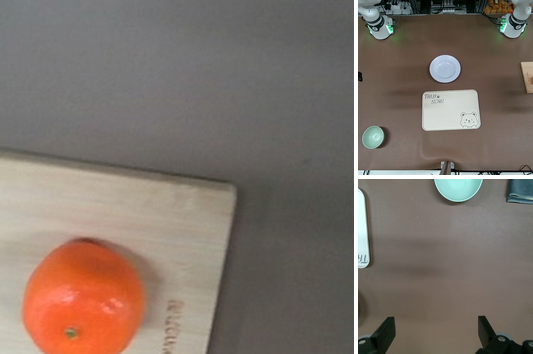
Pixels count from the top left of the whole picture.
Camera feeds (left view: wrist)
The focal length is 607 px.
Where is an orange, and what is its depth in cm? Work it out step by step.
Location: (83, 301)
Edges: (34, 271), (133, 338)
Size in the image = sqrt((133 - 34)**2 + (338 - 271)**2) = 120 px
Physical size ~ 7.3 cm
Depth = focal length * physical size / size in the image = 607 * 7.3 / 120 = 36.9 cm
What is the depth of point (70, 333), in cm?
35.7
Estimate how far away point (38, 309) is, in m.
0.356
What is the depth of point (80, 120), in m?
0.373
